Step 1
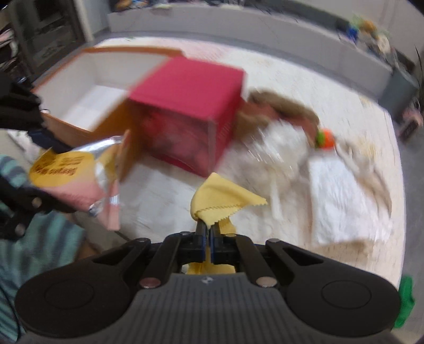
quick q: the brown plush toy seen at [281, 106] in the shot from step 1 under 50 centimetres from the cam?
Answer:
Yes.
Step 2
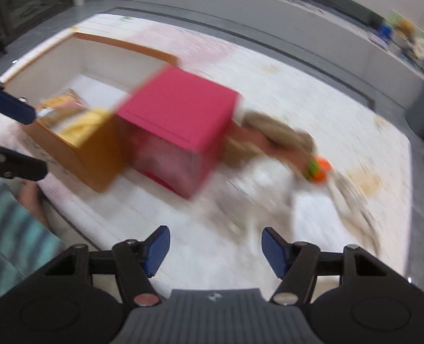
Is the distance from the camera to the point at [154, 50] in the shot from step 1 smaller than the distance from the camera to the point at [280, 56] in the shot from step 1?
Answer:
Yes.
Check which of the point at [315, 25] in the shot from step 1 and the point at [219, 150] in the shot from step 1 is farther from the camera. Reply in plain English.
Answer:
Of the point at [315, 25] in the shot from step 1 and the point at [219, 150] in the shot from step 1, the camera is farther from the point at [315, 25] in the shot from step 1.
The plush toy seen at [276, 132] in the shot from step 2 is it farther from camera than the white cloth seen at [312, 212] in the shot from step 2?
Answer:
Yes.
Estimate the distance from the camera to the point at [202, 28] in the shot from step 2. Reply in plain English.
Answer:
The z-distance from the camera to the point at [202, 28] in the shot from step 2 is 142.9 centimetres.
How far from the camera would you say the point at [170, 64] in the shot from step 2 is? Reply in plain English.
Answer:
The camera is separated from the point at [170, 64] in the shot from step 2 by 33.2 centimetres.
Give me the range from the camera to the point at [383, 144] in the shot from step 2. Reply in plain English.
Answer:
The point at [383, 144] in the shot from step 2 is at a depth of 43.4 centimetres.
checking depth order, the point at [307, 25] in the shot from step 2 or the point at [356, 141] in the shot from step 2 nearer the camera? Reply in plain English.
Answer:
Of the point at [307, 25] in the shot from step 2 and the point at [356, 141] in the shot from step 2, the lower depth value goes to the point at [356, 141] in the shot from step 2.
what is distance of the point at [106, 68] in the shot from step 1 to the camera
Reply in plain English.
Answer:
Seen from the camera, the point at [106, 68] in the shot from step 1 lies at a depth of 36.0 centimetres.
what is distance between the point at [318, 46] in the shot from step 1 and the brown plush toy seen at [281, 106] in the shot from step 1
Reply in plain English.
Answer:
Measured in 3D, the distance from the point at [318, 46] in the shot from step 1 to the brown plush toy seen at [281, 106] in the shot from step 1 is 143.3 centimetres.
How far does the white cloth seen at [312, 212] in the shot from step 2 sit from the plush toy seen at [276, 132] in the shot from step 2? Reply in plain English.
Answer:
The segment joining the plush toy seen at [276, 132] in the shot from step 2 and the white cloth seen at [312, 212] in the shot from step 2 has a length of 11.4 centimetres.
